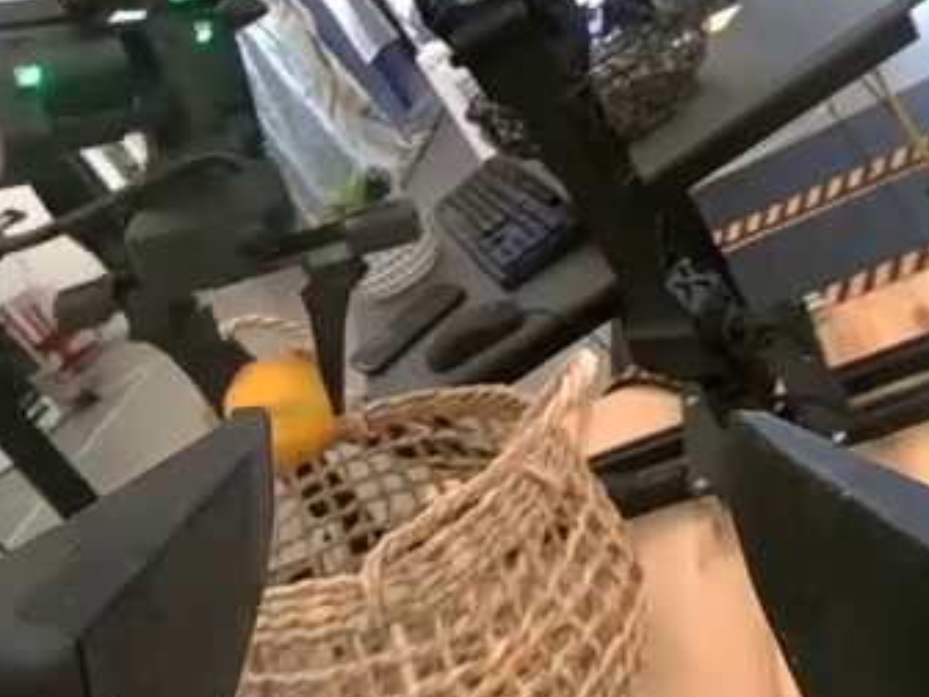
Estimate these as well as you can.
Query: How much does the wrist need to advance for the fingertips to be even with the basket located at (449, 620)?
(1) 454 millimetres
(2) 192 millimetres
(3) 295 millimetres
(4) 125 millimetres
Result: 3
